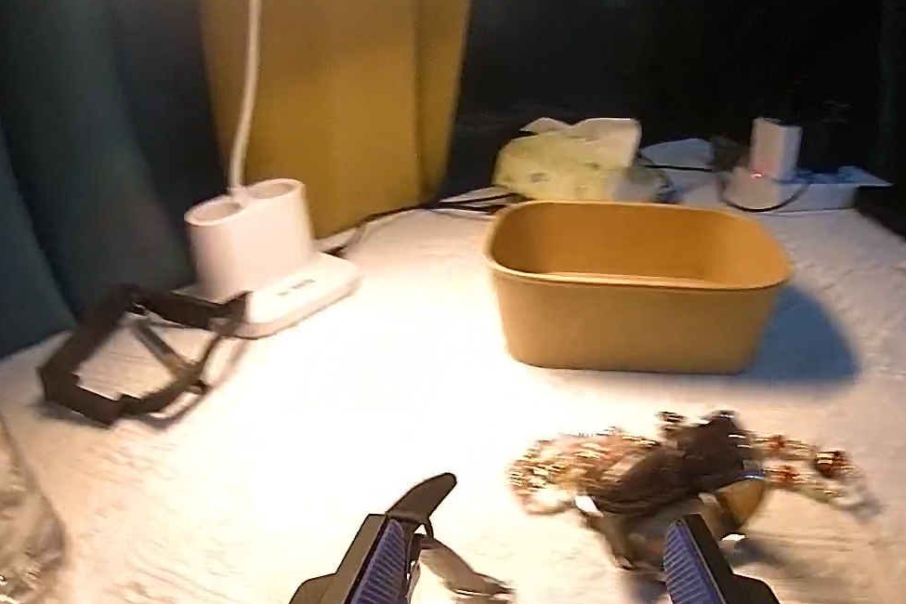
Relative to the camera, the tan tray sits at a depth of 264 mm.
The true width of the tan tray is 141 mm.
